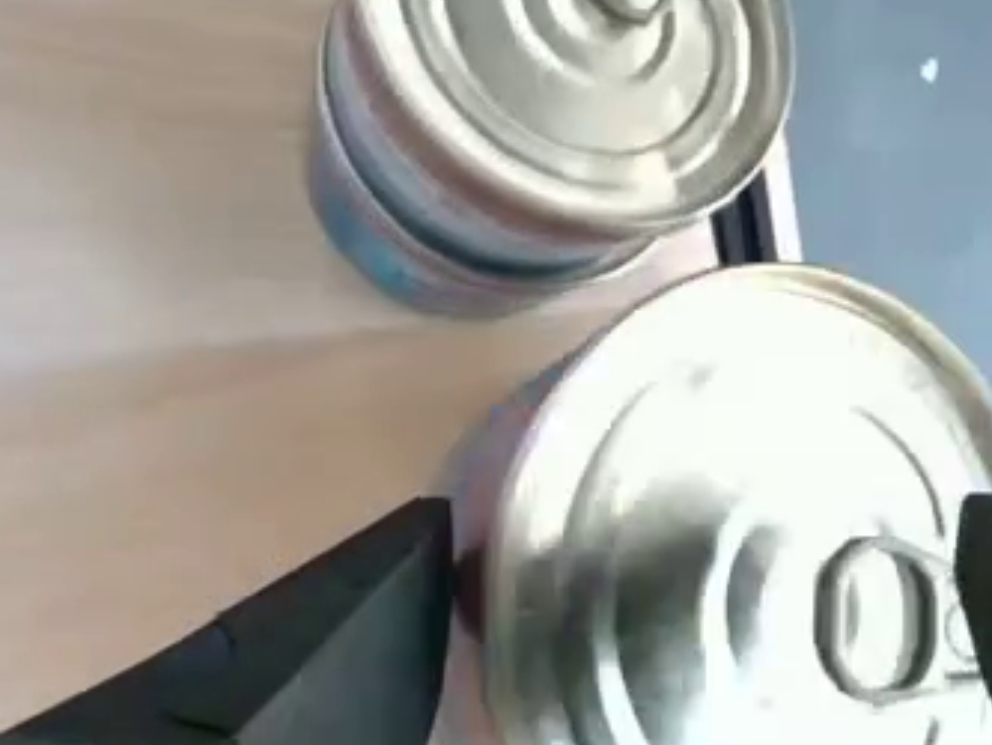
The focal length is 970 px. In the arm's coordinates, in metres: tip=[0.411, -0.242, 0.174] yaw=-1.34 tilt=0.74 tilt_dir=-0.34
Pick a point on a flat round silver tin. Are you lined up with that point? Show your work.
Flat round silver tin: pixel (746, 582)
Where the gripper would land, going straight down: (649, 545)
Error right in the picture ~ 0.013 m
Error up in the picture ~ -0.004 m
Picture right, in the arm's axes = (cos(yaw), sin(yaw)) = (cos(-1.34), sin(-1.34)) = (0.229, -0.973)
Picture up, in the arm's axes = (-sin(yaw), cos(yaw)) = (0.973, 0.229)
Move = error right * picture right + error up * picture up = 0.013 * (0.229, -0.973) + (-0.004) * (0.973, 0.229) = (-0.001, -0.014) m
New position = tip + move = (0.411, -0.242) + (-0.001, -0.014) = (0.410, -0.256) m
Length of the move = sqrt((-0.001)**2 + (-0.014)**2) = 0.014 m
Lined up (within 0.02 m)? 0.014 < 0.02, so yes
